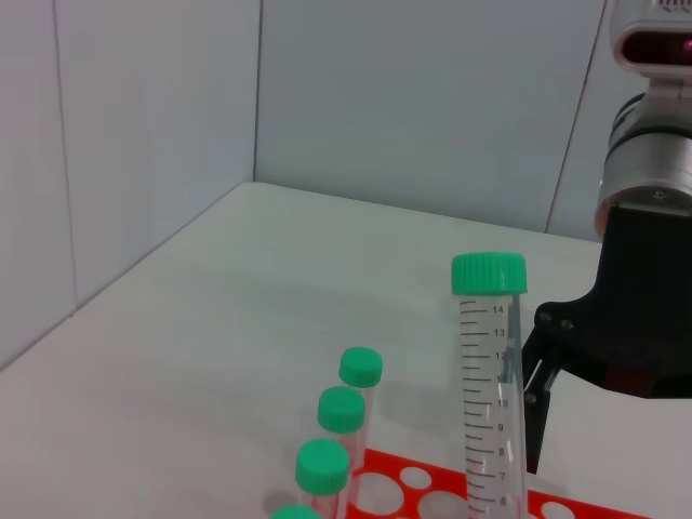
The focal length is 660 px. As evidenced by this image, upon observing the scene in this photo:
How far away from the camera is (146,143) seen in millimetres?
591

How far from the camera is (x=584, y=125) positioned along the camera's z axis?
745 millimetres

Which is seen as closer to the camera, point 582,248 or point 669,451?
point 669,451

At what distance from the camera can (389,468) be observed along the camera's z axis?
1.139 feet

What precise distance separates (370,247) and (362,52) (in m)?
0.235

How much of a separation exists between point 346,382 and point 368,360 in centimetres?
1.5

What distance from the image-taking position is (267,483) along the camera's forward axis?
39.8cm

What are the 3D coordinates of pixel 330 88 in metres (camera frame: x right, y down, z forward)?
(-0.010, -0.211, 0.797)

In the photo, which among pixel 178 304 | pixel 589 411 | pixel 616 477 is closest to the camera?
pixel 616 477

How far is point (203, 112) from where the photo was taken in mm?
690

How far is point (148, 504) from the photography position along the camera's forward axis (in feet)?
1.232

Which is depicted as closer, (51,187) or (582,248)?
(51,187)

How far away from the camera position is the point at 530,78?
73.9cm

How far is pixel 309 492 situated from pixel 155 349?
285mm

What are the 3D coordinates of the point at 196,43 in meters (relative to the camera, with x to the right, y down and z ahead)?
(-0.138, -0.211, 0.640)

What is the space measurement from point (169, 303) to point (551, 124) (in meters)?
0.471

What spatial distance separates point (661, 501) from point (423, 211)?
47.5 cm

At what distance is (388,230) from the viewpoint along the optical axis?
2.494 ft

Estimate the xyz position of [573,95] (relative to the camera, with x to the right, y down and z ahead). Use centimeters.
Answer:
(26.0, -18.5, 73.5)

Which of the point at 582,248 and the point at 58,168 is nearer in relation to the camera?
the point at 58,168

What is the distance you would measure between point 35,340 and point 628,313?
413 mm

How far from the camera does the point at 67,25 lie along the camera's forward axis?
1.498 ft

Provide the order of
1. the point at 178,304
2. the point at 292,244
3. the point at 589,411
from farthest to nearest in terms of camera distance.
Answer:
the point at 292,244 > the point at 178,304 > the point at 589,411
